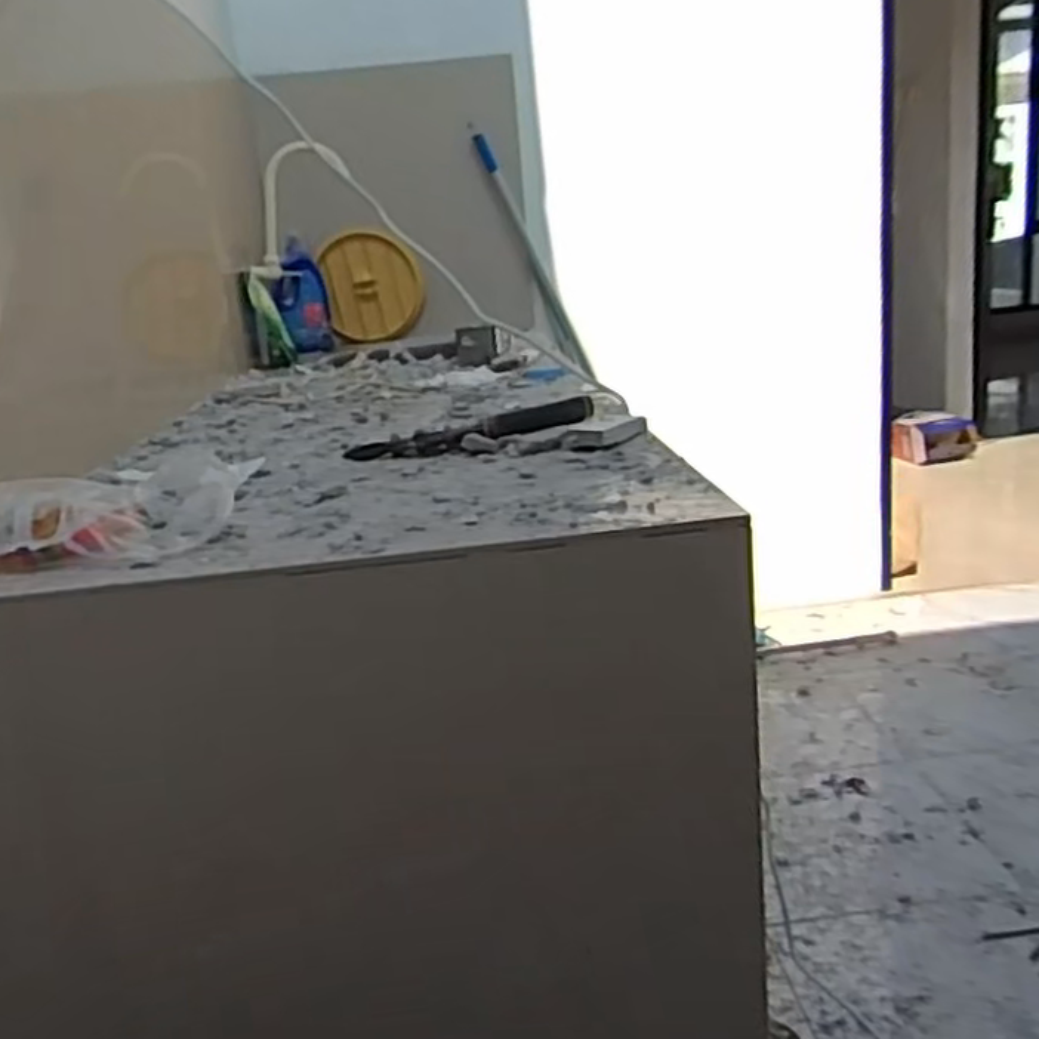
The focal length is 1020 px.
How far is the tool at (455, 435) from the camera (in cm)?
100.5
